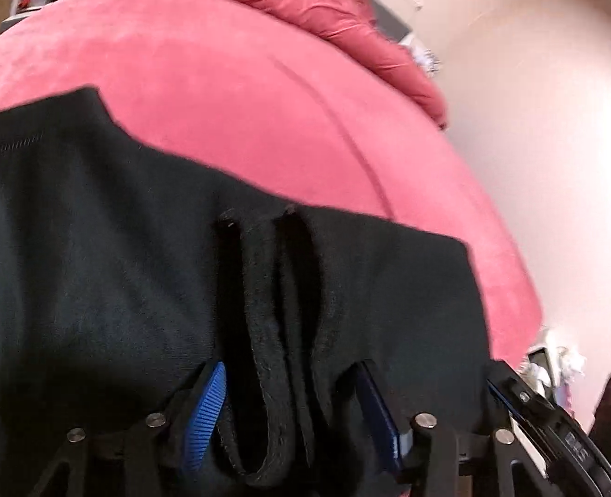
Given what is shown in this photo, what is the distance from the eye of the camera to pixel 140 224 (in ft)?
0.36

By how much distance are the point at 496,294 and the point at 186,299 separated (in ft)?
1.62

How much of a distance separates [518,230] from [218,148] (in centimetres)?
177.2

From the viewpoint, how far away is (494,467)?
4.1 cm

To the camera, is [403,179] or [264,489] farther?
[403,179]

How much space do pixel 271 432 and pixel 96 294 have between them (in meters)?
0.09

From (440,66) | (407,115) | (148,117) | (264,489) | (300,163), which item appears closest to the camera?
(264,489)

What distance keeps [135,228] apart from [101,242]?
0.02m

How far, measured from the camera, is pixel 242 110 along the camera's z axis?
230mm

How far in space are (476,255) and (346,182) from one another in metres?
0.30

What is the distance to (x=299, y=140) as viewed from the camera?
251 mm

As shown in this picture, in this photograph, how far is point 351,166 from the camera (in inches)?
11.09

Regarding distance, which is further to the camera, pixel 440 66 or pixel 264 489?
pixel 440 66

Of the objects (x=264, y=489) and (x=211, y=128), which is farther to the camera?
(x=211, y=128)

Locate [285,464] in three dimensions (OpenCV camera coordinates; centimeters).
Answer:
(-0.7, 8.2, 8.6)

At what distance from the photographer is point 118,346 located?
0.08 metres

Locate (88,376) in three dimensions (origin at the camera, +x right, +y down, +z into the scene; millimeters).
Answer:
(-79, 43, 73)

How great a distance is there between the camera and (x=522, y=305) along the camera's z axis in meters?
0.54

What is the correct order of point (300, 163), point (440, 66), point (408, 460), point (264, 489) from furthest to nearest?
point (440, 66) → point (300, 163) → point (264, 489) → point (408, 460)

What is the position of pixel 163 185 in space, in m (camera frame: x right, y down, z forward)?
(-0.069, -0.032, 0.126)

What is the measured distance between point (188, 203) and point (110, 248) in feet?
0.15

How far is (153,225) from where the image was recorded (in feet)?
0.37

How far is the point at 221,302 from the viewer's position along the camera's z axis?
0.12m
